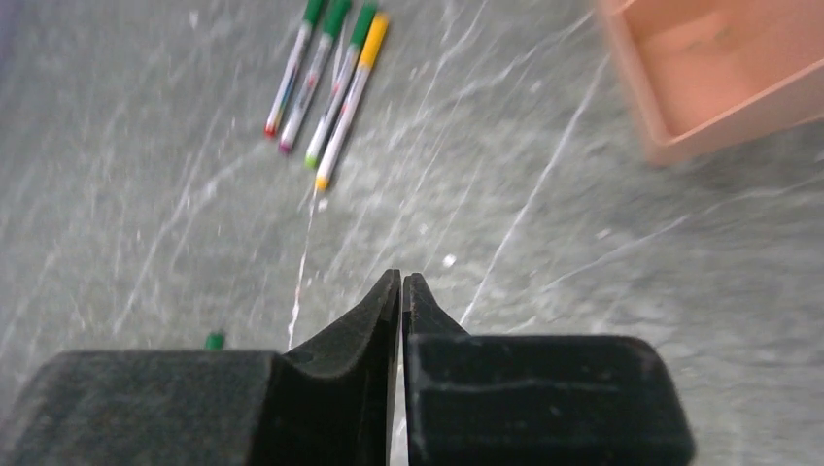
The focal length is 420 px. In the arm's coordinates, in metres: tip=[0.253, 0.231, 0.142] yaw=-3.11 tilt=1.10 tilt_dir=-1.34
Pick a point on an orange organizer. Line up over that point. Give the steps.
Orange organizer: at (719, 58)
Going straight down, the gripper lands at: (488, 298)
Gap right in the image ≈ 0.142 m
Gap up in the image ≈ 0.137 m
Image right, in the arm's axes = (cos(yaw), sin(yaw)) = (cos(-3.11), sin(-3.11)) = (-1.000, -0.032)
Image up, in the arm's axes = (-sin(yaw), cos(yaw)) = (0.032, -1.000)
Move = gap right · image right + gap up · image up = 0.142 · (-1.000, -0.032) + 0.137 · (0.032, -1.000) = (-0.138, -0.142) m
New position = tip + move = (0.253, 0.231) + (-0.138, -0.142) = (0.115, 0.089) m
Distance to move = √((-0.138)² + (-0.142)²) = 0.198 m
Lined up to begin with (within 0.02 m)? 0.198 ≥ 0.02, so no
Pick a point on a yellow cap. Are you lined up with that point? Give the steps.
Yellow cap: at (379, 26)
Going straight down, the gripper lands at: (488, 298)
Gap right in the image ≈ -0.074 m
Gap up in the image ≈ 0.208 m
Image right, in the arm's axes = (cos(yaw), sin(yaw)) = (cos(-3.11), sin(-3.11)) = (-1.000, -0.032)
Image up, in the arm's axes = (-sin(yaw), cos(yaw)) = (0.032, -1.000)
Move = gap right · image right + gap up · image up = -0.074 · (-1.000, -0.032) + 0.208 · (0.032, -1.000) = (0.081, -0.206) m
New position = tip + move = (0.253, 0.231) + (0.081, -0.206) = (0.334, 0.025) m
Distance to move = √(0.081² + (-0.206)²) = 0.221 m
Lined up (within 0.02 m)? 0.221 ≥ 0.02, so no
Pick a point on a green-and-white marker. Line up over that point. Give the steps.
Green-and-white marker: at (353, 53)
Going straight down, the gripper lands at: (488, 298)
Gap right in the image ≈ -0.098 m
Gap up in the image ≈ 0.192 m
Image right, in the arm's axes = (cos(yaw), sin(yaw)) = (cos(-3.11), sin(-3.11)) = (-1.000, -0.032)
Image up, in the arm's axes = (-sin(yaw), cos(yaw)) = (0.032, -1.000)
Move = gap right · image right + gap up · image up = -0.098 · (-1.000, -0.032) + 0.192 · (0.032, -1.000) = (0.104, -0.189) m
New position = tip + move = (0.253, 0.231) + (0.104, -0.189) = (0.357, 0.042) m
Distance to move = √(0.104² + (-0.189)²) = 0.216 m
Lined up to begin with (within 0.02 m)? 0.216 ≥ 0.02, so no
